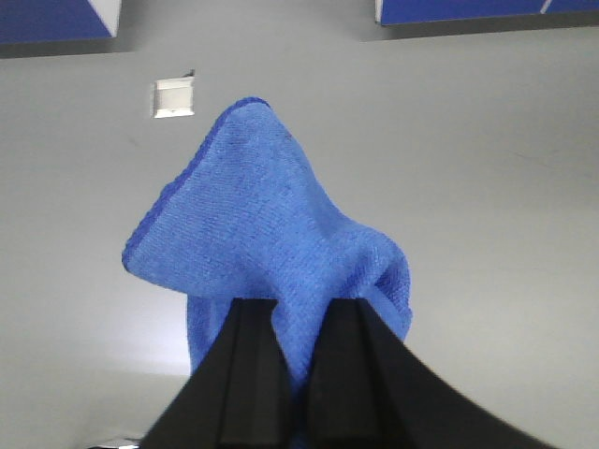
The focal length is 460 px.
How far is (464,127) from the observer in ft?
4.000

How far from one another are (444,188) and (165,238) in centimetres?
111.3

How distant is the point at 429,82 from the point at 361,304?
1264 millimetres

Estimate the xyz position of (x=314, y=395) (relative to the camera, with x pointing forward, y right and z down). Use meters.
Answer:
(0.086, 0.003, 0.034)

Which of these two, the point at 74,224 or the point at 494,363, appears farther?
the point at 74,224

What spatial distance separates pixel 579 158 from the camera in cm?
116.3

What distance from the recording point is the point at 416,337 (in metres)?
1.054

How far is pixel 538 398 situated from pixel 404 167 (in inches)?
23.53

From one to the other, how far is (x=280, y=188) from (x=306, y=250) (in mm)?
21

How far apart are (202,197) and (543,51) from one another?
55.28 inches

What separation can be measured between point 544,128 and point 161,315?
1069 millimetres

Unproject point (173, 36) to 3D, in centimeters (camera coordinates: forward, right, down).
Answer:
(140.4, -38.1, -51.8)

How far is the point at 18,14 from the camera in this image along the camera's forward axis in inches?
47.88

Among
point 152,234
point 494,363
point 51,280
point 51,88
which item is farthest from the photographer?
point 51,88

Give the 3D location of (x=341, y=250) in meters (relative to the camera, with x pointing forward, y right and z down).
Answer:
(0.119, 0.011, 0.011)

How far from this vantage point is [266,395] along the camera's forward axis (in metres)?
0.082

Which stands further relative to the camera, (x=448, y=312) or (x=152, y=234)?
(x=448, y=312)

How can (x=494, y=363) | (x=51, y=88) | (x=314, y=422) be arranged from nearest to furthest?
(x=314, y=422)
(x=494, y=363)
(x=51, y=88)

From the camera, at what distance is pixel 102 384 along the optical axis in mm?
1074

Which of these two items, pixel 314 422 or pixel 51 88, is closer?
pixel 314 422

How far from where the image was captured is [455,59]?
4.236 ft

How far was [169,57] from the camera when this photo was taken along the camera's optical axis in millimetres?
1380

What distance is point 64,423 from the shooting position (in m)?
1.052
